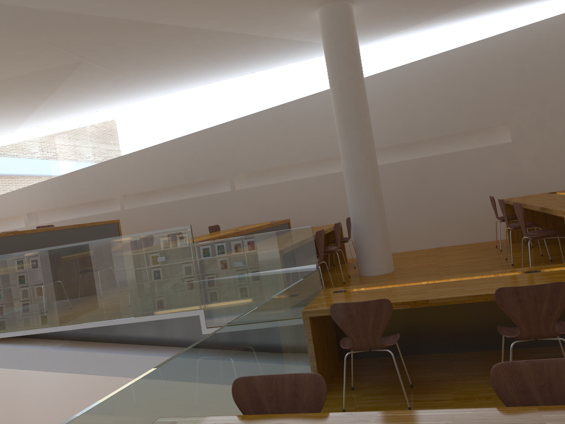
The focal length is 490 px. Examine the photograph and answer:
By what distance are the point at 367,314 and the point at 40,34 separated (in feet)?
17.0

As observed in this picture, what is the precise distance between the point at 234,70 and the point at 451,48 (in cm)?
334

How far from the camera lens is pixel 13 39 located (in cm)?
585

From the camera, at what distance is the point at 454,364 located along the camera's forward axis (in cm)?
361

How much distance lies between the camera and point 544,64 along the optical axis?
270 inches

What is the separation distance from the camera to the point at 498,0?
6.44 metres

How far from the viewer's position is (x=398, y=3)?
19.9ft

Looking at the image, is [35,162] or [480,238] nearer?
[480,238]

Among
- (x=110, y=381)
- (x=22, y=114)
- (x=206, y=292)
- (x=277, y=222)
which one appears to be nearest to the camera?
(x=206, y=292)

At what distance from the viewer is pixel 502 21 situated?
279 inches

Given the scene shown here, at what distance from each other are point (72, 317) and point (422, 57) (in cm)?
599

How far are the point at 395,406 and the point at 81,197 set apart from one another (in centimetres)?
770

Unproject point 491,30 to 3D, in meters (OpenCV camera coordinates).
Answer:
(3.05, -2.65, 7.13)

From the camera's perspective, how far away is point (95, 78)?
7366mm

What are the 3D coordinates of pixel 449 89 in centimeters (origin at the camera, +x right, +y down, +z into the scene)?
(246, -180, 722)

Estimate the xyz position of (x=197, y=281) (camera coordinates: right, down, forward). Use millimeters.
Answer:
(-767, 628, 4402)

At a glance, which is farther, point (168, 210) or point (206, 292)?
point (168, 210)

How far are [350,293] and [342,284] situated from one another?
1781mm

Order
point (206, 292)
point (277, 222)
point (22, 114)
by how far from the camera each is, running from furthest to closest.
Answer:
point (22, 114) > point (277, 222) > point (206, 292)

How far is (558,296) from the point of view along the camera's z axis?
2707mm

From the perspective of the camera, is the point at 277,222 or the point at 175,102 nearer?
the point at 277,222

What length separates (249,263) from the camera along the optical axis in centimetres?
429

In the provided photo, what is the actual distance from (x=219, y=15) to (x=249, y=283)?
340 centimetres
